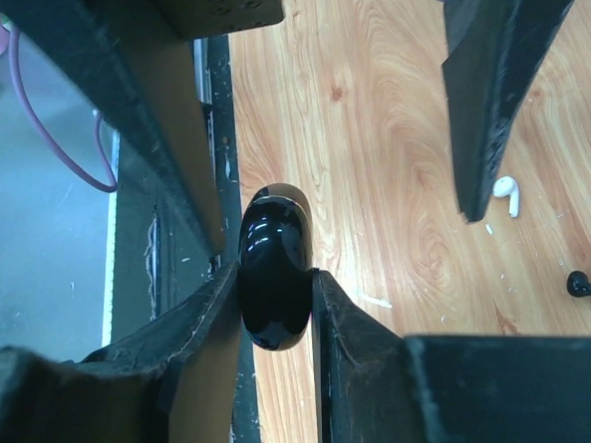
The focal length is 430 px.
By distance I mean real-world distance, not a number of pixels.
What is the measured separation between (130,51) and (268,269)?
2.68 inches

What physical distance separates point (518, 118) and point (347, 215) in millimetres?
163

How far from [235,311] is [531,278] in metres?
0.268

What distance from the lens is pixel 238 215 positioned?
1.401ft

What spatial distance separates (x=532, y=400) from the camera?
0.032m

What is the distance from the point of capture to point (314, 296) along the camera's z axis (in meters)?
0.120

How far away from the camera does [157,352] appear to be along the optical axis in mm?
75

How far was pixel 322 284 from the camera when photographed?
0.393ft

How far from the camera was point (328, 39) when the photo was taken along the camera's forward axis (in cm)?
46.0

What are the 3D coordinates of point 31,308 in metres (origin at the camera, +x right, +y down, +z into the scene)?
(-0.302, 0.099, 0.483)

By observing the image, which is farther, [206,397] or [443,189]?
[443,189]

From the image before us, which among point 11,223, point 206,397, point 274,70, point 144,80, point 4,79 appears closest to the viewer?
point 206,397

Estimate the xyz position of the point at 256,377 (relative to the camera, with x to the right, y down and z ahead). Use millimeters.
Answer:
(-33, 133, 362)

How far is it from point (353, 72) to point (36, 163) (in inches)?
17.15

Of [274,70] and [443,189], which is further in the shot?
[274,70]

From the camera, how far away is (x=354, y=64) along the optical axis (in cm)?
43.6

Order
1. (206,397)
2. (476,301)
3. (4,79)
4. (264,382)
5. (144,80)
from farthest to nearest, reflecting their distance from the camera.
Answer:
(4,79), (264,382), (476,301), (144,80), (206,397)

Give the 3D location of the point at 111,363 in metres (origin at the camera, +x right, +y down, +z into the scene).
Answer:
(-0.029, 0.022, 0.066)

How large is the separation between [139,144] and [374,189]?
0.286 m

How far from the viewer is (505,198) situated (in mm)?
337

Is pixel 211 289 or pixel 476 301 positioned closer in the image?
pixel 211 289

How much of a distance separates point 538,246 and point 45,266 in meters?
0.508

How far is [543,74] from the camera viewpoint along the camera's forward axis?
1.182 feet
